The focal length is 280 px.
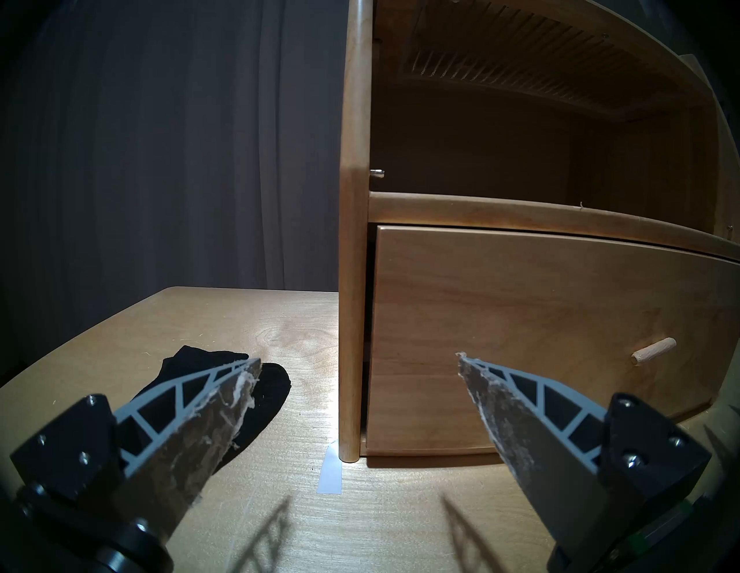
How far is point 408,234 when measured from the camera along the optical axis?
0.130 m

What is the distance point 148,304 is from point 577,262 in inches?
21.14

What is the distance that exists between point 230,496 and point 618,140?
1.975 feet

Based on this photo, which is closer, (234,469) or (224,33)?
(234,469)

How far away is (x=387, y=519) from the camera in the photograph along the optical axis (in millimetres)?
139

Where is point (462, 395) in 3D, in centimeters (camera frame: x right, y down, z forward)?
(5.5, 6.4, 15.7)

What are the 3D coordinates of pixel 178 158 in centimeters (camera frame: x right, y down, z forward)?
(-67.0, -45.2, 90.9)

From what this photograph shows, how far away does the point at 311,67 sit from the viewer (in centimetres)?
87.1

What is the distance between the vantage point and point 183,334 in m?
0.327

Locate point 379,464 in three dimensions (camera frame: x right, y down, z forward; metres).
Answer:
(0.009, 0.118, 0.176)

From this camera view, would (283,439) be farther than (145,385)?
No

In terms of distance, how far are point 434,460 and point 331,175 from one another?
94.5 cm

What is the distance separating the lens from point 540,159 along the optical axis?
455 millimetres

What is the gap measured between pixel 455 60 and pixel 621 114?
0.259 m

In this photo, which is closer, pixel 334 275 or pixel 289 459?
pixel 289 459

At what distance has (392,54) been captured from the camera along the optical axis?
10.11 inches

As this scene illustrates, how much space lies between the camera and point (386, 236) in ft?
0.428

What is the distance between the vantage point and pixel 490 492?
0.152 meters

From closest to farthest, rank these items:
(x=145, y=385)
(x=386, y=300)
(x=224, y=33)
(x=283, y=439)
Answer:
(x=386, y=300), (x=283, y=439), (x=145, y=385), (x=224, y=33)

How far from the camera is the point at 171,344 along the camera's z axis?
0.305 metres

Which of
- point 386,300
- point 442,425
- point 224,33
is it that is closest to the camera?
point 386,300

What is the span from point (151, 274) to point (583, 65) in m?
1.334

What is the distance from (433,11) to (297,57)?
91.8 cm
